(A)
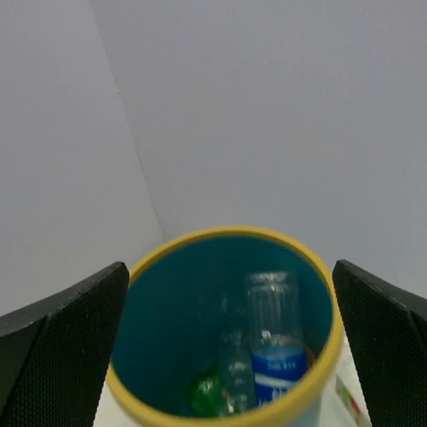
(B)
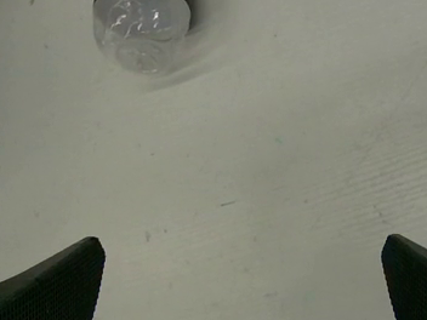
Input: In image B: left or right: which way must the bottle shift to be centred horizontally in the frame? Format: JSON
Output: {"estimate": "right"}
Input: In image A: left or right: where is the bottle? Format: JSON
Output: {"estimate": "right"}
